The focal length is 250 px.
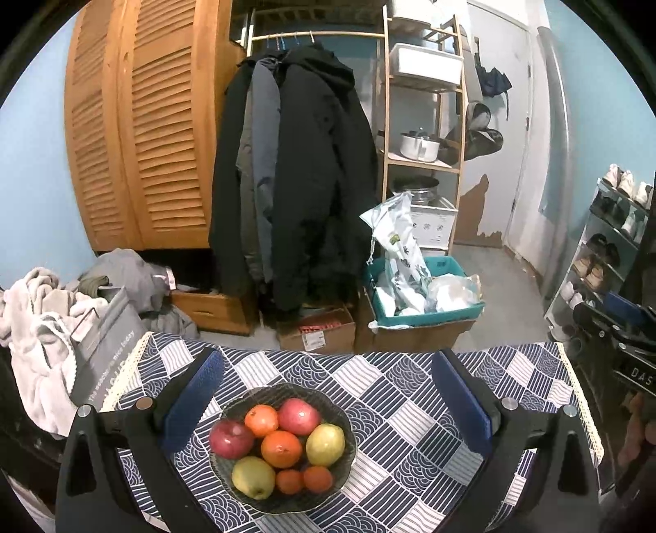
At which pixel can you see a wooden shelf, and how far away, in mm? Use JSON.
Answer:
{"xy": [422, 160], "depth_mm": 784}

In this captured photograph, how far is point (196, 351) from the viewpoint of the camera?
0.503 metres

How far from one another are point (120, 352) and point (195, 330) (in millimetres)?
514

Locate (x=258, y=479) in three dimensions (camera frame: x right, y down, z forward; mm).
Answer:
(-99, 298, 269)

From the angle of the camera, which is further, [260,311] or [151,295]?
[260,311]

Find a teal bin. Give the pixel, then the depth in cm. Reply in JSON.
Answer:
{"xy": [431, 316], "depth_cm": 65.7}

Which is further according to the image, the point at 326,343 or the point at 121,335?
the point at 326,343

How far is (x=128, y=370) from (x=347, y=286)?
0.688m

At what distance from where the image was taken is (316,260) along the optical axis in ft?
2.535

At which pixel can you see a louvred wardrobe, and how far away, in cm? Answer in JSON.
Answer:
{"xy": [140, 123], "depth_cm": 51.4}

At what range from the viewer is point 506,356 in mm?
476

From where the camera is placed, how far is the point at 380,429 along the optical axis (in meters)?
0.370

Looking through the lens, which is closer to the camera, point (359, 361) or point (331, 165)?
point (359, 361)

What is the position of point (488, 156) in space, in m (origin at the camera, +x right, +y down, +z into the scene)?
(1.155, -0.852, 1.364)

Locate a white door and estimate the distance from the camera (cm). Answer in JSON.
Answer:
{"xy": [513, 144], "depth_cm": 127.0}

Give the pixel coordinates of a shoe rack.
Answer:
[607,254]

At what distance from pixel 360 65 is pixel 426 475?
52.56 inches

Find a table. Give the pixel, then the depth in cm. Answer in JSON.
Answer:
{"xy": [410, 410], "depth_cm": 41.0}

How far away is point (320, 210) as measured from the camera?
0.615 metres

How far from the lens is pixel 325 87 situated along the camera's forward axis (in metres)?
0.528

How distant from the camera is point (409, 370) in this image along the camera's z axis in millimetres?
480

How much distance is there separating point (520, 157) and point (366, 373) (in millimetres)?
1958

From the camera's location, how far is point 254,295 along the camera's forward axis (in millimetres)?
1004
